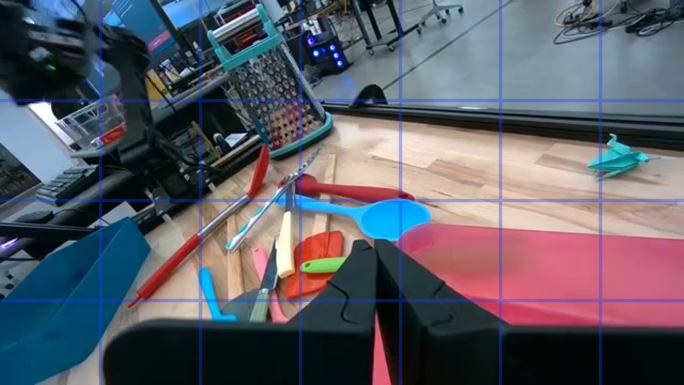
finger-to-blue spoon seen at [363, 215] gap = 27.5 centimetres
